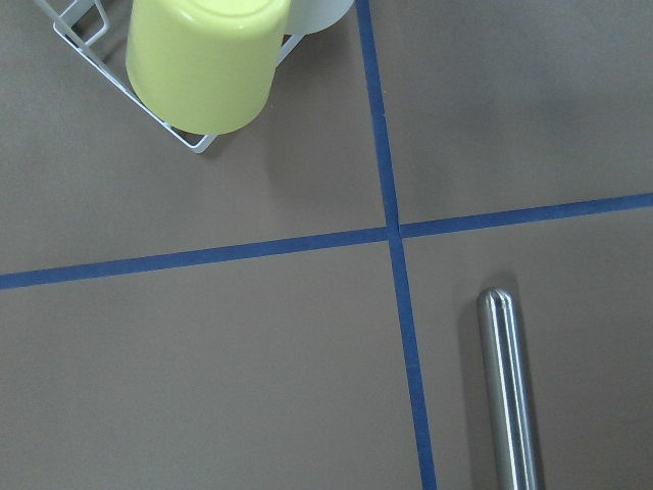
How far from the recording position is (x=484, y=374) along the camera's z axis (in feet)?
1.072

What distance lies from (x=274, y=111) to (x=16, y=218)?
192 mm

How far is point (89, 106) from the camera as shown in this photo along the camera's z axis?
332mm

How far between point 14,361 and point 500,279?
33.7 centimetres

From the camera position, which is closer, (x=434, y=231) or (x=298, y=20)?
(x=298, y=20)

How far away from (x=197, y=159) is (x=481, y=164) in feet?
0.658

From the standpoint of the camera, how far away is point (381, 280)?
0.331m

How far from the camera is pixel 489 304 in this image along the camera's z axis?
0.318 m

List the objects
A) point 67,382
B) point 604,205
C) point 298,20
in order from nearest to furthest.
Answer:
point 298,20 → point 67,382 → point 604,205

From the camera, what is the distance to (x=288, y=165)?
334mm

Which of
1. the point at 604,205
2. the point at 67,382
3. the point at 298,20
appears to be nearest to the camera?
the point at 298,20

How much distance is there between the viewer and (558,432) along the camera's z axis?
32.8 cm

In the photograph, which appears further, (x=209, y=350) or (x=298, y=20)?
(x=209, y=350)

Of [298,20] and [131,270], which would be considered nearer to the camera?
[298,20]

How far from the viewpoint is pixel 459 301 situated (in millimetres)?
332

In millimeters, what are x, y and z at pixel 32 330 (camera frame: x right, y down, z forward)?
(-200, 56, 320)

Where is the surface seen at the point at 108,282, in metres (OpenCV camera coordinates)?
(-0.149, 0.024, 0.324)

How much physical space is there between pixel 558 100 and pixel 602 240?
0.106 m

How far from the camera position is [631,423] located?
33.0 centimetres

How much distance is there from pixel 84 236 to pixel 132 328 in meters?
0.071

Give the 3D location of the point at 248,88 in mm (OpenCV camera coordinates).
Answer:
(-37, -75, 224)

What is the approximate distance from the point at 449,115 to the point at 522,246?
0.350ft

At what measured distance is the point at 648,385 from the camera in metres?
0.332
